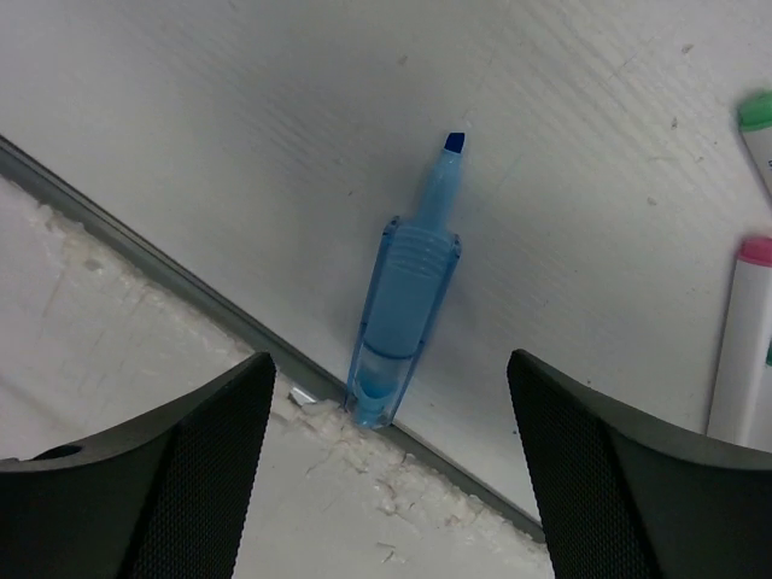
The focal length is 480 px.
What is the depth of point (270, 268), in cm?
17.5
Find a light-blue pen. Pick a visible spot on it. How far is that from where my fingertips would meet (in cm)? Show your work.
Where the fingertips would meet: at (390, 354), depth: about 14.9 cm
Light-blue pen: at (419, 253), depth: about 15.4 cm
Ahead = object depth - fingertip depth = 15.4 - 14.9 = 0.5 cm
Right of the fingertips: about 0.9 cm
Down from the fingertips: about -3.2 cm
Total distance = sqrt(ahead^2 + right^2 + down^2) = sqrt(0.5^2 + 0.9^2 + (-3.2)^2) = 3.4 cm
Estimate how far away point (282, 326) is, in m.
0.183
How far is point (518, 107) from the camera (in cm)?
14.5
